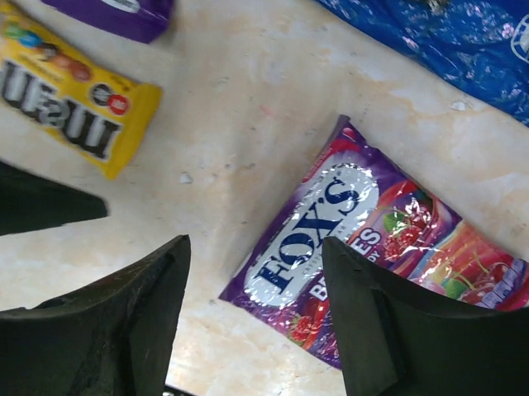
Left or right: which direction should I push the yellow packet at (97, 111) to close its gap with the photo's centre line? Right.
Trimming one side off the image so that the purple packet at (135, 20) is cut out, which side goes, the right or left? Left.
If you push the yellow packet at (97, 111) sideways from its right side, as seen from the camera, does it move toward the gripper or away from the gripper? Away from the gripper.
